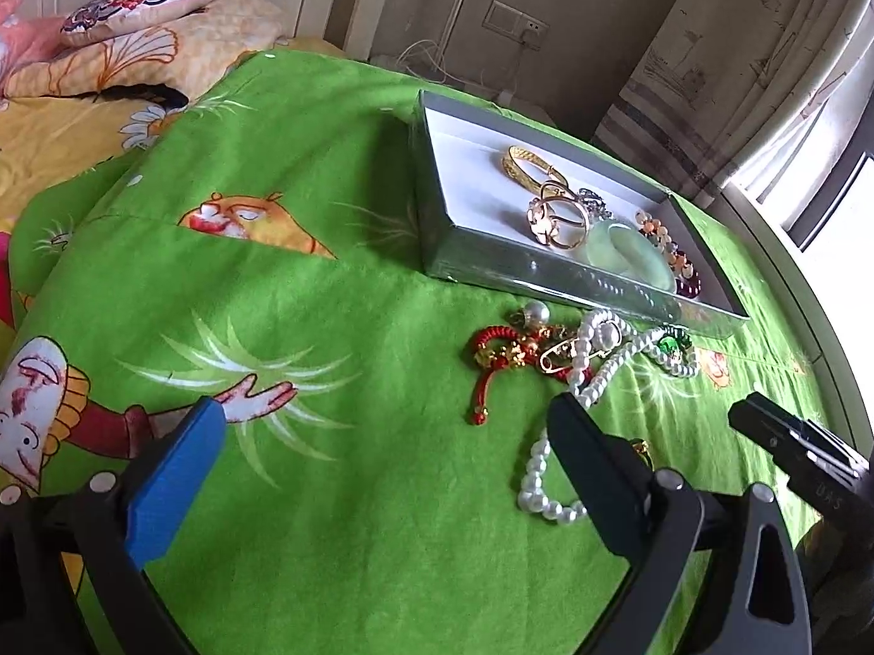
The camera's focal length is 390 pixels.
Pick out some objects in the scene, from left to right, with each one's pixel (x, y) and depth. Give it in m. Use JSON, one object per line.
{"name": "gray jewelry box", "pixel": [474, 230], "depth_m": 0.161}
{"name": "gold bracelet", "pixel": [510, 167], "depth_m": 0.271}
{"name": "white pearl necklace", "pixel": [603, 325], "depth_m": 0.168}
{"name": "green jade bangle", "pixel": [611, 246], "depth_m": 0.218}
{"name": "brown beaded bracelet", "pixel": [688, 282], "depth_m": 0.263}

